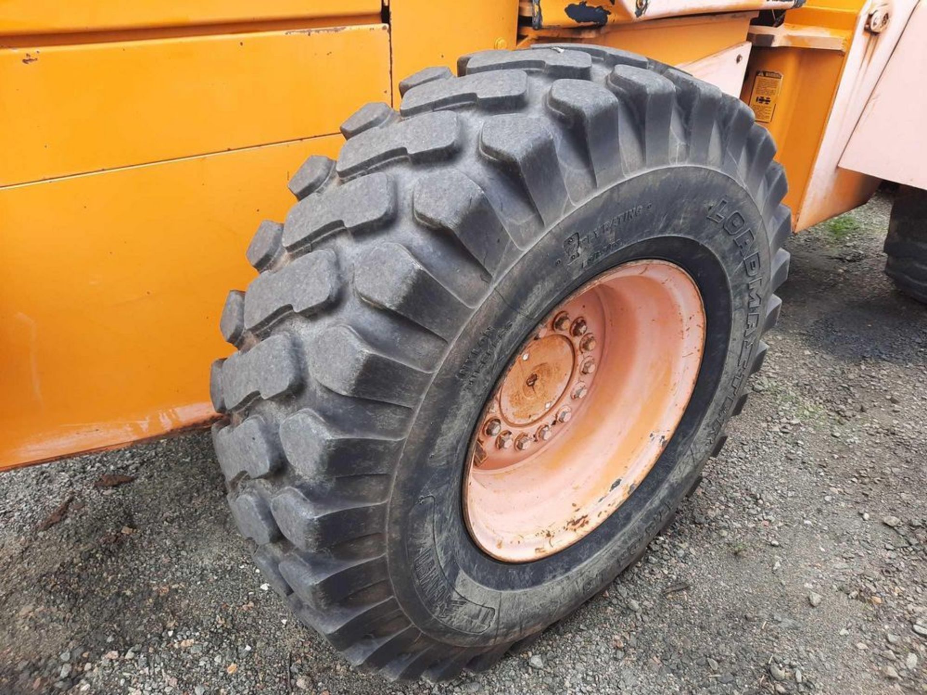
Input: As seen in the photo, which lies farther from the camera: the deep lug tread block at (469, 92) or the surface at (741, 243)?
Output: surface at (741, 243)
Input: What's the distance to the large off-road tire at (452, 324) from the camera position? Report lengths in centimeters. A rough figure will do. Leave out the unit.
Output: 192
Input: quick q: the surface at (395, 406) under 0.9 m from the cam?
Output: No
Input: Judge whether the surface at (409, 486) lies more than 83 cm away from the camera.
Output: Yes
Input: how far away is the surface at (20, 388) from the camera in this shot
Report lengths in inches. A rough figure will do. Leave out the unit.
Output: 88
